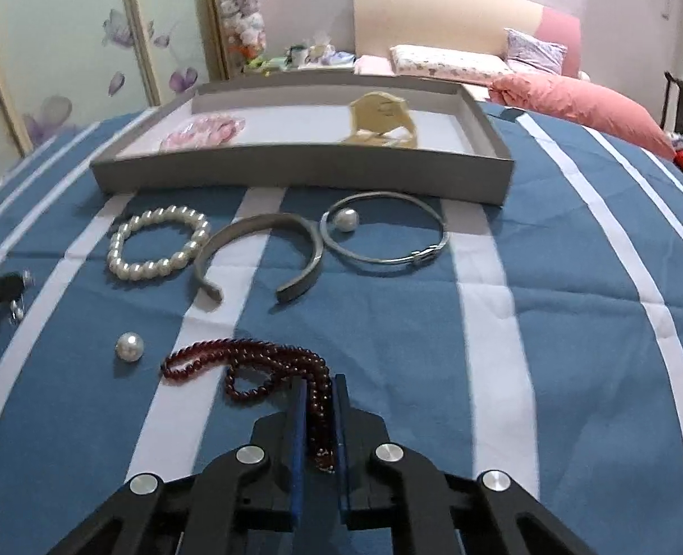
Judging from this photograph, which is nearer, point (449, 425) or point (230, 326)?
point (449, 425)

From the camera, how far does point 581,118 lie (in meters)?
0.850

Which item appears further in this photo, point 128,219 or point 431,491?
point 128,219

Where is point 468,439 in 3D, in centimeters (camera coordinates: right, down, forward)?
(4.8, 5.9, 11.2)

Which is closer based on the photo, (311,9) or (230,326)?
(230,326)

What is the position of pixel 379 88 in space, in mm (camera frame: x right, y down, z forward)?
(45, -210, 344)

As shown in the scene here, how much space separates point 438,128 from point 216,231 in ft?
0.754

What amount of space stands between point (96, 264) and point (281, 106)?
10.52 inches

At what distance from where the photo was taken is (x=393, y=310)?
0.155 m

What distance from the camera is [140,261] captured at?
0.603 feet

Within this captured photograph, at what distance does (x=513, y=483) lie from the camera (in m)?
0.061

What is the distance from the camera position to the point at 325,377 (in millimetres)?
123

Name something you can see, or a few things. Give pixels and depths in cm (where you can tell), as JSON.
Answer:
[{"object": "pink bead bracelet", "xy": [205, 132]}, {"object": "white pearl bracelet", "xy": [160, 250]}, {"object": "loose pearl earring", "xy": [130, 348], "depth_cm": 13.1}, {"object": "cream bangle", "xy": [381, 121]}, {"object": "open grey cuff", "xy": [264, 256], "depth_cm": 18.2}, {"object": "thin silver bangle", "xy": [387, 236]}]

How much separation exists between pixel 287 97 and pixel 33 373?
1.182 ft

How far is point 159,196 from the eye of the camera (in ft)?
0.768

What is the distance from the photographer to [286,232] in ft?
0.640

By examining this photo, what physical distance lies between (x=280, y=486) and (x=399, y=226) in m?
0.157

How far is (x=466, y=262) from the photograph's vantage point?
0.175 m
